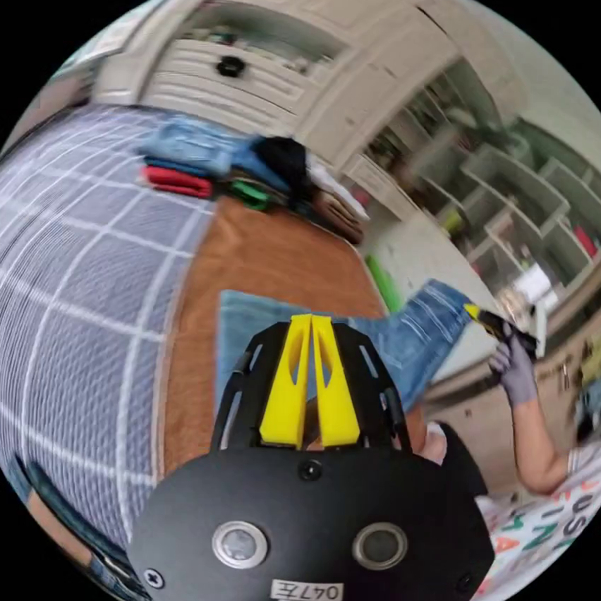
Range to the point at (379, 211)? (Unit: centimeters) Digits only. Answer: 307.6
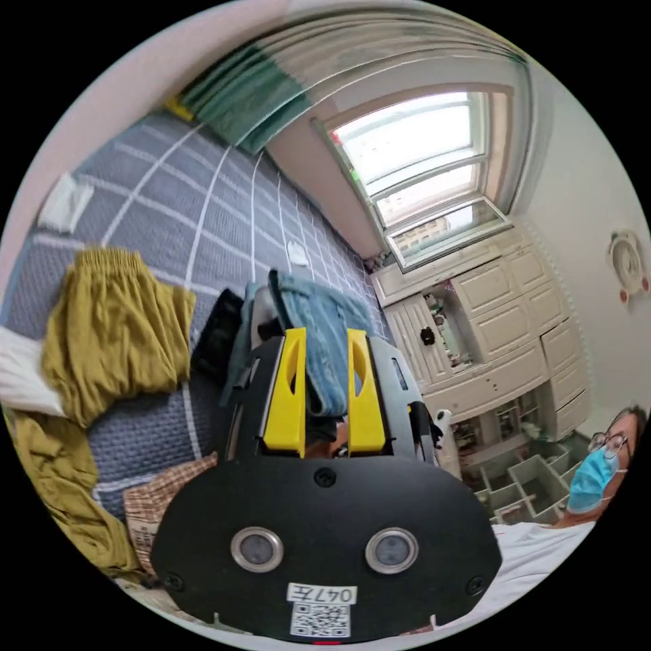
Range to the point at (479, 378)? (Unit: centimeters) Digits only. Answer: 239.7
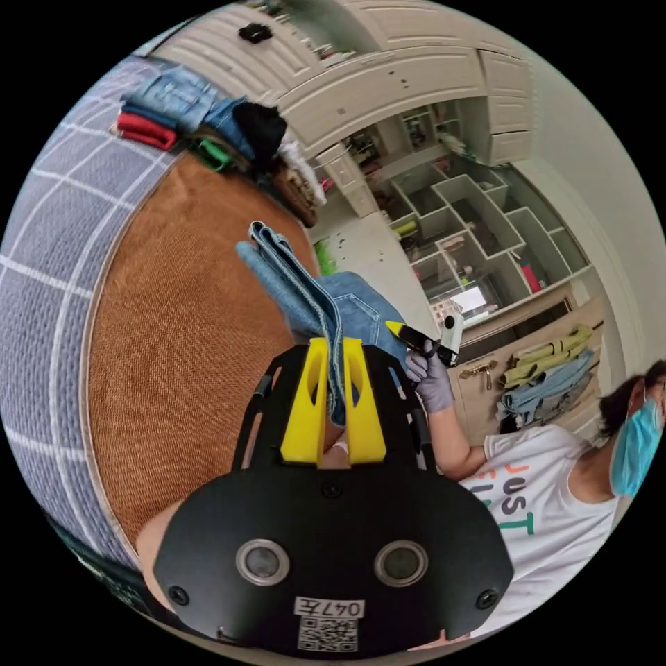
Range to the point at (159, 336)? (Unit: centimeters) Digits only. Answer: 31.7
